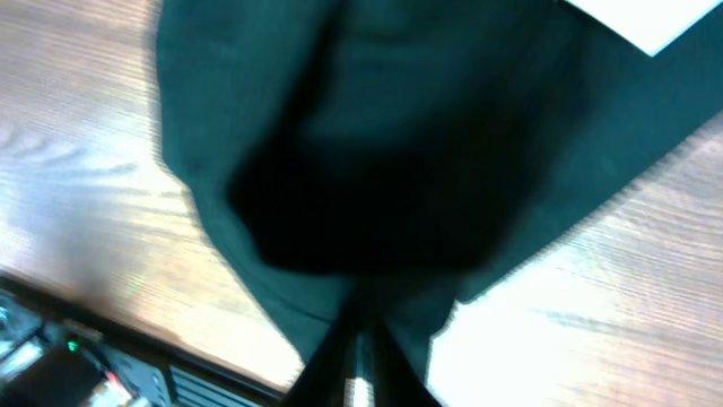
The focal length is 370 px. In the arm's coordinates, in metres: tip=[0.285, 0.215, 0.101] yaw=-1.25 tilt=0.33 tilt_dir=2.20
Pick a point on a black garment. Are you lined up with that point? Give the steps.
Black garment: at (402, 135)
Spot straight below the gripper: (423, 175)
Gap right in the image ≈ -0.012 m
Gap up in the image ≈ 0.018 m
Image right, in the arm's axes = (cos(yaw), sin(yaw)) = (cos(-1.25), sin(-1.25)) = (0.315, -0.949)
Image up, in the arm's axes = (-sin(yaw), cos(yaw)) = (0.949, 0.315)
Move = gap right × image right + gap up × image up = -0.012 × (0.315, -0.949) + 0.018 × (0.949, 0.315) = (0.013, 0.017) m
New position = tip + move = (0.285, 0.215) + (0.013, 0.017) = (0.298, 0.232) m
Length of the move = √(0.013² + 0.017²) = 0.021 m
Lined up (within 0.02 m)? 0.021 ≥ 0.02, so no
